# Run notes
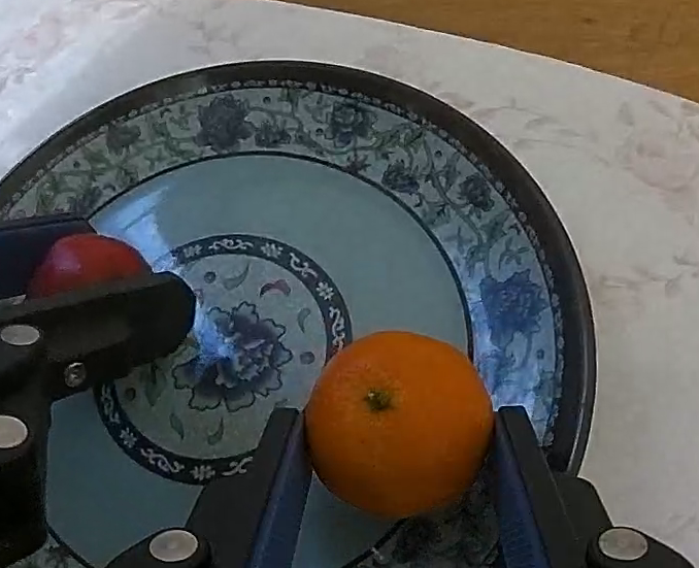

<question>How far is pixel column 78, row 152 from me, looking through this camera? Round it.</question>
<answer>18 cm.</answer>
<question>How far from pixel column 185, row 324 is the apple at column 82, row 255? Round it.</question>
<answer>3 cm.</answer>
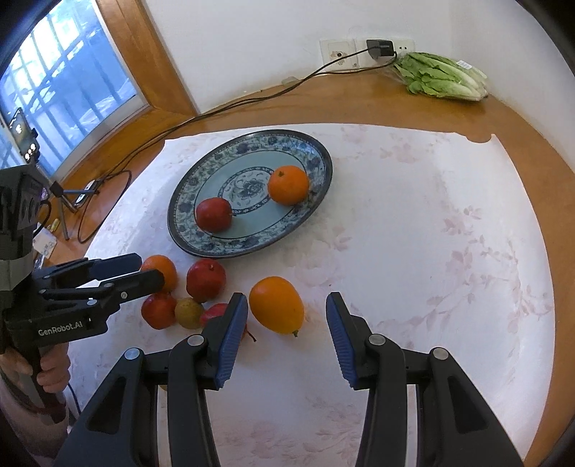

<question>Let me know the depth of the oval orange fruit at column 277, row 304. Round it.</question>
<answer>13 cm.</answer>
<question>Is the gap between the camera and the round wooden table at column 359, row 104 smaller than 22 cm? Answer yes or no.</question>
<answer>No.</answer>
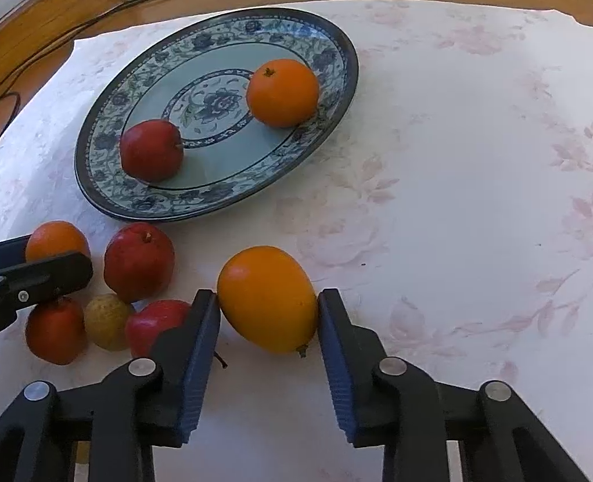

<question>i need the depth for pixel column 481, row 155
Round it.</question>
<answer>15 cm.</answer>
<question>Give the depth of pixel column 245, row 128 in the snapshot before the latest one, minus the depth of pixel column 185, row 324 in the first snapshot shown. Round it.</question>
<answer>20 cm.</answer>
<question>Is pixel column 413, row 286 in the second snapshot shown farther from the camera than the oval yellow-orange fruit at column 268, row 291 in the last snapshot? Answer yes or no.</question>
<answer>Yes.</answer>
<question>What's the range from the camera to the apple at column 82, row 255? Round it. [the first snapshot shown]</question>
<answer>14 cm.</answer>
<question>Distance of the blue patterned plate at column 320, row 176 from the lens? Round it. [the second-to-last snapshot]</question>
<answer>19 cm.</answer>
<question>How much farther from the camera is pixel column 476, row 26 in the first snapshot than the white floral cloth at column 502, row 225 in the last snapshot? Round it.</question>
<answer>10 cm.</answer>
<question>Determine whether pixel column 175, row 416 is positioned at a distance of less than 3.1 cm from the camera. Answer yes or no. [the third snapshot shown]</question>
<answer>No.</answer>
